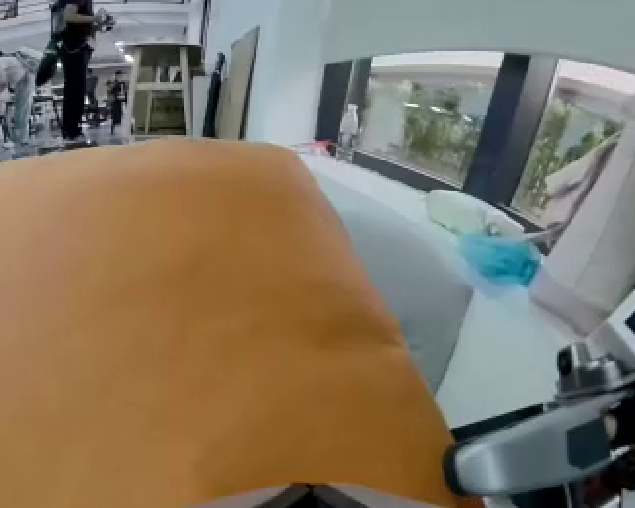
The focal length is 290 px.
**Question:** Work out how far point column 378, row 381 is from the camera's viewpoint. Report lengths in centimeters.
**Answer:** 15.7 cm.

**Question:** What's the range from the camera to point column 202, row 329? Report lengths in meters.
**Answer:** 0.140 m.

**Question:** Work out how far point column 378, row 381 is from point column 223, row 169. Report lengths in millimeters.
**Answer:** 187 mm.

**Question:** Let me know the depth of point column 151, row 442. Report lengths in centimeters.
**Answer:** 9.4 cm.

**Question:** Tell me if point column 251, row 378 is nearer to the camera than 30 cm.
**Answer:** Yes.

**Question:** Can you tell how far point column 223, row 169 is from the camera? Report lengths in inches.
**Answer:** 8.8 in.

